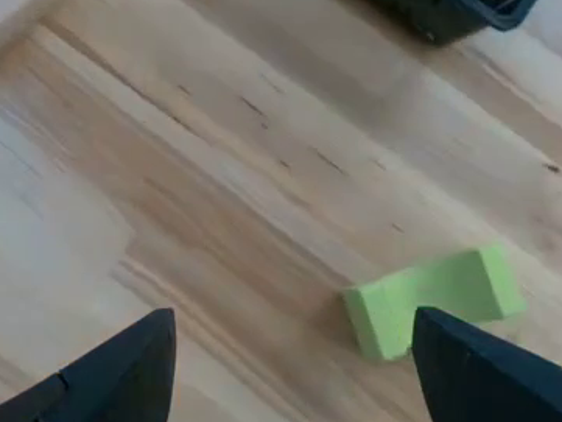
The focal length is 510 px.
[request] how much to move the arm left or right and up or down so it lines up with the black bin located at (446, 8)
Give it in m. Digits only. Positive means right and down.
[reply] (0.065, -0.073)
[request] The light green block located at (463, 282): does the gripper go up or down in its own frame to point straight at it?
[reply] down
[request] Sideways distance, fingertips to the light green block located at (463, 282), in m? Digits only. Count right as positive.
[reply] 0.075
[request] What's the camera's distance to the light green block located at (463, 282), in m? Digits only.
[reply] 0.203
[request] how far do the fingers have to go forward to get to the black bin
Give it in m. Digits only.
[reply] 0.118
